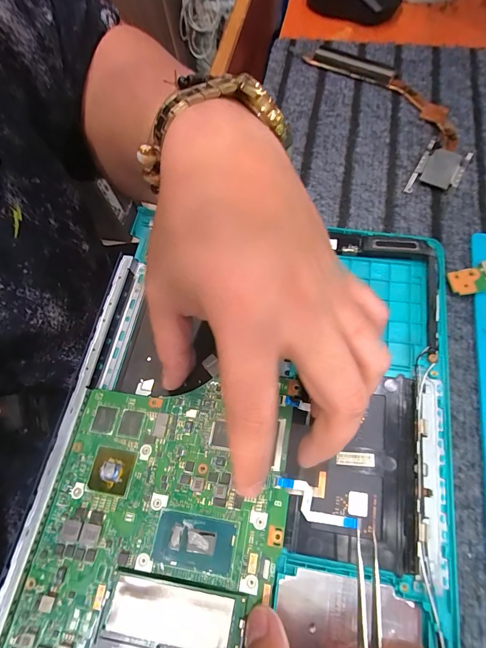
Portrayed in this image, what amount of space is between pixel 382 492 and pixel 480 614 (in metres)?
0.070

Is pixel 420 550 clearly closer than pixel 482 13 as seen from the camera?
Yes

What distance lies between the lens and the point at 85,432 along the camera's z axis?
0.198 metres

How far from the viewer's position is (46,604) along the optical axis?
16.0 centimetres

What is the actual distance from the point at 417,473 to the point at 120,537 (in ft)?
0.545

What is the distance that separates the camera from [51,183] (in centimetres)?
24.1

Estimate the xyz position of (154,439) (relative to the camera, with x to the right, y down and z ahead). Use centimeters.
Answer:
(-5.1, 6.9, 19.1)

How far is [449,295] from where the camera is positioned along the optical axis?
0.216 meters

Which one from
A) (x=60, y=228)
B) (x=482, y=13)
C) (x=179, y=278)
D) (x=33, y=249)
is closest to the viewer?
(x=179, y=278)

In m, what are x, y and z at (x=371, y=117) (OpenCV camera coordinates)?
(0.117, -0.183, 0.302)

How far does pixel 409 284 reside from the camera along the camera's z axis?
221 mm

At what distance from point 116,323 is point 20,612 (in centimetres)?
16.6

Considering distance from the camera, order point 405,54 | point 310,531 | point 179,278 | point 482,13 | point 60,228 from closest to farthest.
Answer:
point 179,278 → point 310,531 → point 60,228 → point 405,54 → point 482,13

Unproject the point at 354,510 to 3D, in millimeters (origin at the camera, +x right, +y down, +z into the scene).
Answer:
(62, 104, 167)

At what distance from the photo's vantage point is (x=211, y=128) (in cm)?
15.8

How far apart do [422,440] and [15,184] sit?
0.288 metres

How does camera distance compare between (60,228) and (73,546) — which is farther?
(60,228)

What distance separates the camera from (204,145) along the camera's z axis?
0.155m

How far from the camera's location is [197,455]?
183 mm

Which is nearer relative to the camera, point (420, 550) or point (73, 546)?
point (420, 550)

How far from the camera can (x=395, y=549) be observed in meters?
0.156

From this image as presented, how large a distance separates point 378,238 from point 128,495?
0.762ft

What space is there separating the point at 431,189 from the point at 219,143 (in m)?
0.193
